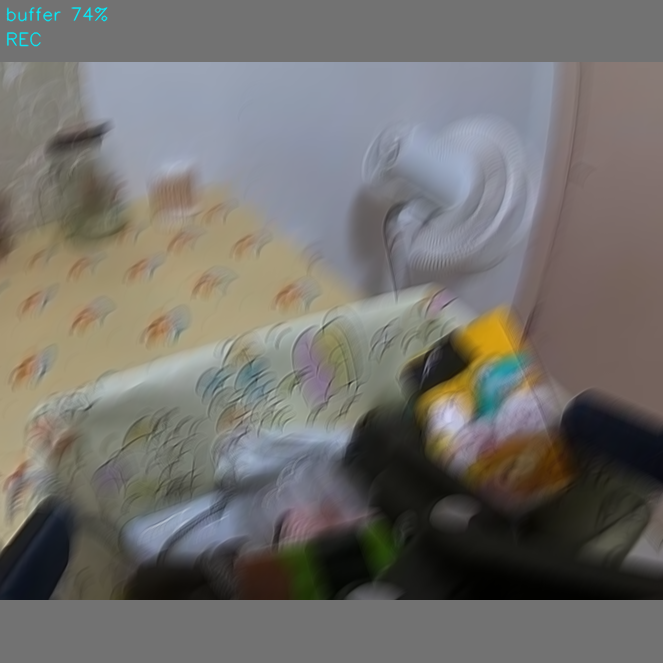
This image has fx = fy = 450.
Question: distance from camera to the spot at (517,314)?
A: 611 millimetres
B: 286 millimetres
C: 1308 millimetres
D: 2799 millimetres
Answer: C

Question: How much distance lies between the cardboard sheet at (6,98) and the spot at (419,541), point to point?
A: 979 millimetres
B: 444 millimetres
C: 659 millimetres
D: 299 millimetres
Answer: C

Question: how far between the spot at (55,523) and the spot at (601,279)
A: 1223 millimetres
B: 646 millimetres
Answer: A

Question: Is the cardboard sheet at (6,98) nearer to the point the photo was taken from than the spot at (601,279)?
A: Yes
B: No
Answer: A

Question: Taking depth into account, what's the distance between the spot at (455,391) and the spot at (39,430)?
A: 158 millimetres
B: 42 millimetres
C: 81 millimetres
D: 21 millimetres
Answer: A

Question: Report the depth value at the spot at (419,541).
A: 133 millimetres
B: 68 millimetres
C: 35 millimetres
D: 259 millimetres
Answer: B

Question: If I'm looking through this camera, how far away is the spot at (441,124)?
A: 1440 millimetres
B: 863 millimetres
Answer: B

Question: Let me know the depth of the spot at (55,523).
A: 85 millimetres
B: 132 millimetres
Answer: A

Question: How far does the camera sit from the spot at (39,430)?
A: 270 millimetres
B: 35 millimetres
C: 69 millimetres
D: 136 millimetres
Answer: D

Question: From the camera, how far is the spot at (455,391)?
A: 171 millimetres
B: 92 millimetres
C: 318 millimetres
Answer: A

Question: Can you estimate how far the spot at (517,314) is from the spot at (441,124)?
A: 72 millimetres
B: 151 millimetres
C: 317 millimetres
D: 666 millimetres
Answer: D

